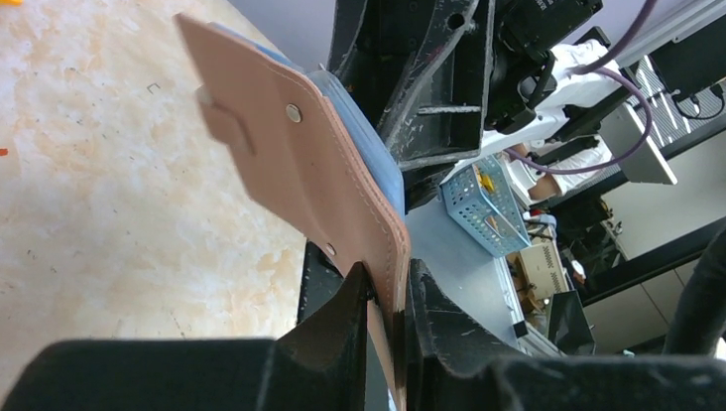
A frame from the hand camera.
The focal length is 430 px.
Judging by eye, the surface at (704, 201) is 155.5 inches from the camera.
The camera sees the surface at (110, 300) at a depth of 10.9 inches.
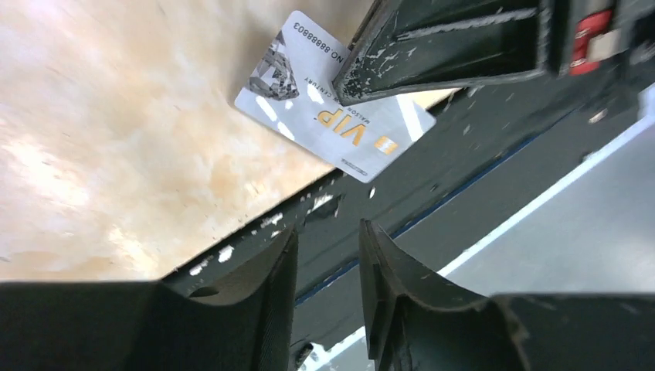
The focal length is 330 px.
Judging by eye, the surface at (607, 79) is 10.1 inches from the camera.
The camera sees the surface at (39, 133) at a depth of 5.5 inches.
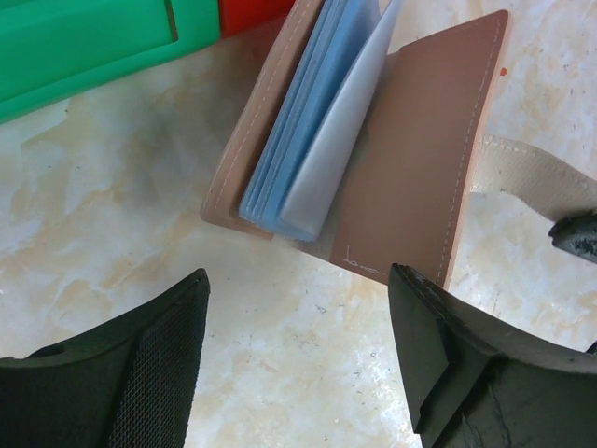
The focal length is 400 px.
Judging by eye, the surface at (239, 30) is 5.5 inches from the camera.
The camera sees the surface at (157, 351) at a depth of 3.6 inches.
